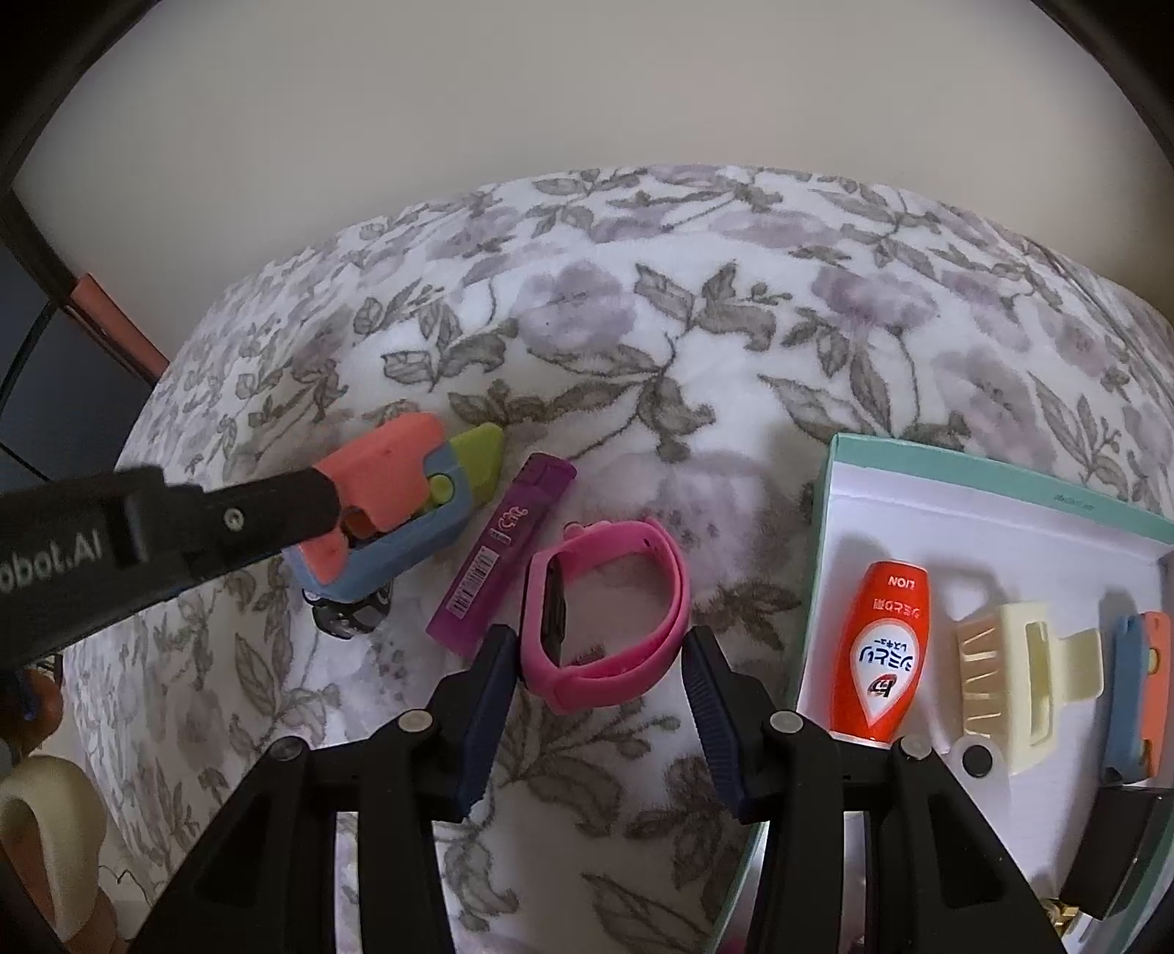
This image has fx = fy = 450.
Width-wise, the pink wristband comes in at forty-six millimetres.
